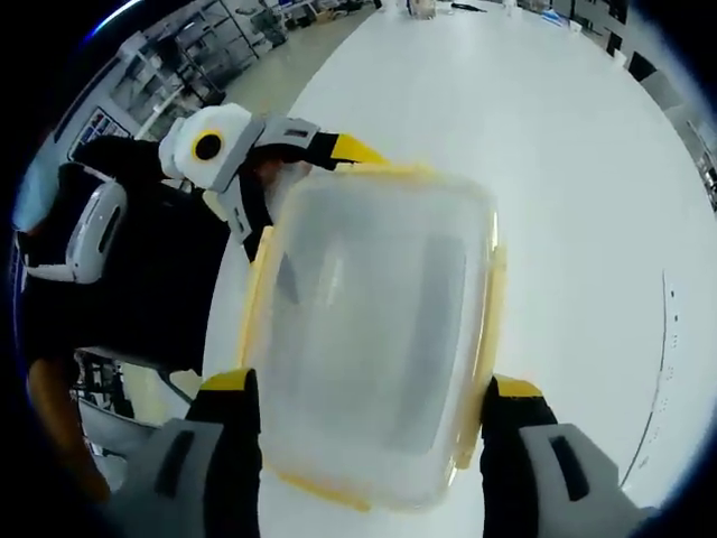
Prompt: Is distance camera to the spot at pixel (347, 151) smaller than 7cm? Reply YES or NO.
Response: NO.

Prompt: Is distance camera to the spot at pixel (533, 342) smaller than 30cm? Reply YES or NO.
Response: YES.

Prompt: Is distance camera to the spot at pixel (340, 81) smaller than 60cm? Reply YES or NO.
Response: YES.

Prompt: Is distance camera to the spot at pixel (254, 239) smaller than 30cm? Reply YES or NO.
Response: YES.

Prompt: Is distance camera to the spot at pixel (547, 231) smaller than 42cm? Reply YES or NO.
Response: YES.

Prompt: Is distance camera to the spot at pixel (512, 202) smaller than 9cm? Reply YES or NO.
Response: NO.

